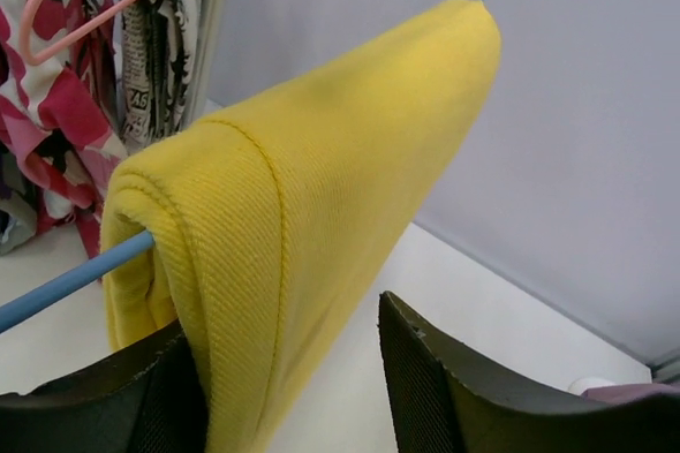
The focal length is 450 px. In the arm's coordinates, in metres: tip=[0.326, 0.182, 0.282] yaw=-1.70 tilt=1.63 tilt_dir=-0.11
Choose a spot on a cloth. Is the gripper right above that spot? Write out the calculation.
Cloth: at (161, 23)
Where the gripper would land: (299, 301)
Offset right in the image ~ -0.099 m
Offset up in the image ~ 0.262 m
Image right, in the arm's axes = (cos(yaw), sin(yaw)) = (cos(-1.70), sin(-1.70)) = (-0.129, -0.992)
Image up, in the arm's axes = (-sin(yaw), cos(yaw)) = (0.992, -0.129)
Move = offset right * image right + offset up * image up = -0.099 * (-0.129, -0.992) + 0.262 * (0.992, -0.129) = (0.273, 0.064) m
Goal = tip + move = (0.326, 0.182) + (0.273, 0.064) = (0.599, 0.246) m
Distance to move = sqrt(0.273**2 + 0.064**2) = 0.280 m
Lined up (within 0.02 m)? 0.280 >= 0.02, so no
